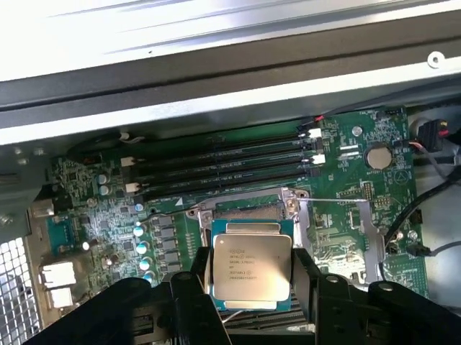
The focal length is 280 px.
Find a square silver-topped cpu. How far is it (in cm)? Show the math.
Pixel: (252, 262)
Opposite edges: (212, 267), (290, 267)
Size in the image = 290 - 212 = 78 px
True size ≈ 3.8 cm
Depth = focal length · true size / size in the image = 280 · 3.8 / 78 = 13.6 cm
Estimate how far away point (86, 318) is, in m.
0.080
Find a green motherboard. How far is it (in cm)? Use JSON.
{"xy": [133, 195], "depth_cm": 23.8}
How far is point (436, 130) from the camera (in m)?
0.205
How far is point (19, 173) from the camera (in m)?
0.170
